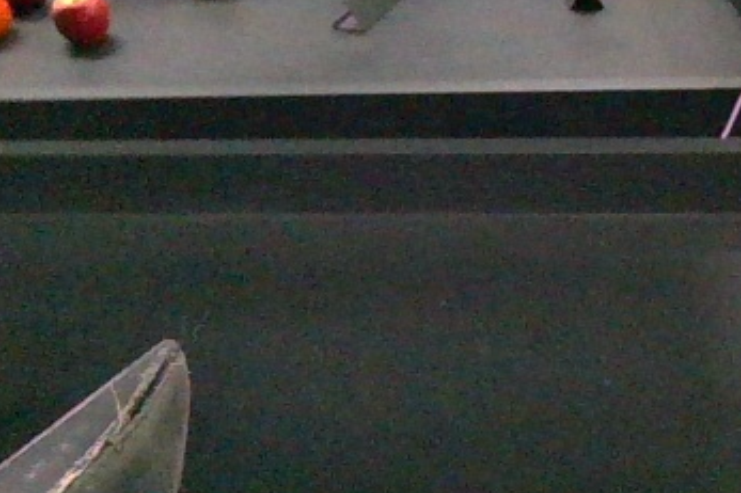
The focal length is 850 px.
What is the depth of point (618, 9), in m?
1.19
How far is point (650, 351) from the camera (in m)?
0.66
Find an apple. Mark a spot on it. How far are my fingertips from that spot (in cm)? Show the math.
Where the fingertips would meet: at (533, 380), depth ≈ 10.0 cm
Apple: at (77, 9), depth ≈ 109.3 cm
Ahead = object depth - fingertip depth = 109.3 - 10.0 = 99.3 cm
Right of the fingertips ≈ -51.0 cm
Down from the fingertips ≈ -25.5 cm
Straight-line distance = √(ahead² + right² + down²) = √(99.3² + (-51.0)² + (-25.5)²) = 114.5 cm
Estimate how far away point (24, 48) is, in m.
1.11
